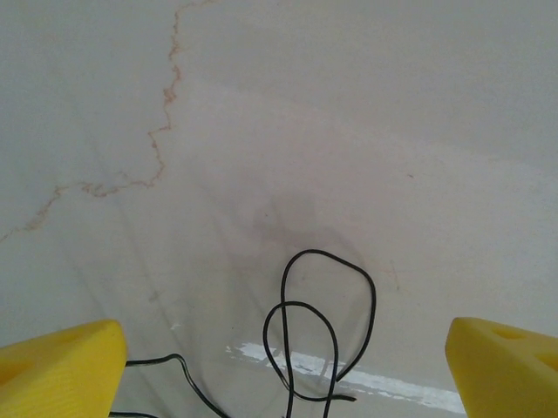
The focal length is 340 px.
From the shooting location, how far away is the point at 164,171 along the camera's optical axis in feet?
0.537

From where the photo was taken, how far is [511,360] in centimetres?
6.9

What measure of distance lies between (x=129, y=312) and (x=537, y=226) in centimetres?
19.9

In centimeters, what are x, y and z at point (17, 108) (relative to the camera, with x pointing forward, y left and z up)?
(16.5, 12.7, 4.9)

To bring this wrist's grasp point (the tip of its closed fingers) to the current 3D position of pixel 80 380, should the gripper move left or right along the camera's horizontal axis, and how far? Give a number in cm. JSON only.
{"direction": "left", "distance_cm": 4.6}

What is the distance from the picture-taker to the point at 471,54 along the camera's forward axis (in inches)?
6.47

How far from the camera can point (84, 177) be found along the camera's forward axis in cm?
16.4

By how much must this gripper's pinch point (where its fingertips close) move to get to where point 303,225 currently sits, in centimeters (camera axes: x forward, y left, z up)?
(6.9, -1.0, 2.7)

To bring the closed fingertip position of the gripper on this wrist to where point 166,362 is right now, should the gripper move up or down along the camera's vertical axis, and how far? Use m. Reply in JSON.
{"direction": "down", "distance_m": 0.038}

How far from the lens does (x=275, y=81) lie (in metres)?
0.165

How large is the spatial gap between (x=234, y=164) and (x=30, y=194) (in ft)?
0.329

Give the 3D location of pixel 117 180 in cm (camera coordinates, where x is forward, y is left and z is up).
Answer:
(16.4, 7.8, 1.3)

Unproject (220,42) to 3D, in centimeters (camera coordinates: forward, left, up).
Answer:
(16.5, 2.9, 8.1)

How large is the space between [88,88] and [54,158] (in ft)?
0.123

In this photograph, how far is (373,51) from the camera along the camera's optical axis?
0.165m

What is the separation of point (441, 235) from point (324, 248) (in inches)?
2.21

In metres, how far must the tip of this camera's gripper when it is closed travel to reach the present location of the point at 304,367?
0.080

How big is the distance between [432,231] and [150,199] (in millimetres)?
135

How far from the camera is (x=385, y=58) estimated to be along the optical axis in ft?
0.540

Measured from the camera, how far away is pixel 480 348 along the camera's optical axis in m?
0.079

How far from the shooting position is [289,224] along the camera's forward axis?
0.163m

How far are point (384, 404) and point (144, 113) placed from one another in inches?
7.08
